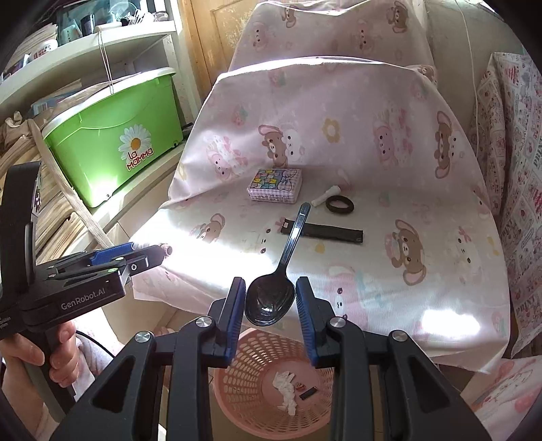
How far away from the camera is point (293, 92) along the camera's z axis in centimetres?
23.6

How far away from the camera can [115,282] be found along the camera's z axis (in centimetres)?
10.1

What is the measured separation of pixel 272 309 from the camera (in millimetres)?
125

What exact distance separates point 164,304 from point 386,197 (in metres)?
0.70

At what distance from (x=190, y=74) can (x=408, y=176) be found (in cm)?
66.4

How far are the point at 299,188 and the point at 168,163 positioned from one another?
0.42 m

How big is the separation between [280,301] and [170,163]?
1.838ft

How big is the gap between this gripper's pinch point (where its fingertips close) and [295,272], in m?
0.09

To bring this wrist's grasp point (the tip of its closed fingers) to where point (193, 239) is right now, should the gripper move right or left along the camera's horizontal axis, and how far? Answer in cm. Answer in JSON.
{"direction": "left", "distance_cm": 11.2}

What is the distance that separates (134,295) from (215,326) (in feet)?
1.23

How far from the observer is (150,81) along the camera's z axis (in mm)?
406

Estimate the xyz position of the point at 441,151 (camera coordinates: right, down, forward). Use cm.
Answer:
(24.3, -11.1, 20.6)

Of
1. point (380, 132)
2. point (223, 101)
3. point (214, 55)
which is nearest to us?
point (380, 132)

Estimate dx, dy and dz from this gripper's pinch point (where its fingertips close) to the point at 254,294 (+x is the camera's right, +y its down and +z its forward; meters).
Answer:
(-0.012, 0.006, 0.001)

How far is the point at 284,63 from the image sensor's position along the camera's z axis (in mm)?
225

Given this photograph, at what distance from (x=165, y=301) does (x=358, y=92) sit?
44.8cm

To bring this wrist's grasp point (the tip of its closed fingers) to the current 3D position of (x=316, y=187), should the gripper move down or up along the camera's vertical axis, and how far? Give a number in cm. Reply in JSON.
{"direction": "up", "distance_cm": 10.2}

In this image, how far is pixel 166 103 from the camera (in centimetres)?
50.7

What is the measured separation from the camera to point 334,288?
0.635ft

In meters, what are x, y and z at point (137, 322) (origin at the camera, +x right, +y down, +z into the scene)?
(-0.413, 0.288, 0.499)

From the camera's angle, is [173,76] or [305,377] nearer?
[305,377]

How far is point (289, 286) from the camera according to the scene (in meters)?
0.13

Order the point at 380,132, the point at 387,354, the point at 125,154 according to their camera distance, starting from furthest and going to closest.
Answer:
the point at 125,154, the point at 380,132, the point at 387,354

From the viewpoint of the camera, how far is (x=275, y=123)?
270 mm

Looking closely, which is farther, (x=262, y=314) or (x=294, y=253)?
(x=294, y=253)

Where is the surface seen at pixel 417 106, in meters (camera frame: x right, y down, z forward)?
(0.195, -0.162, 0.188)

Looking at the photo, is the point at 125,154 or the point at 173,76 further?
the point at 173,76
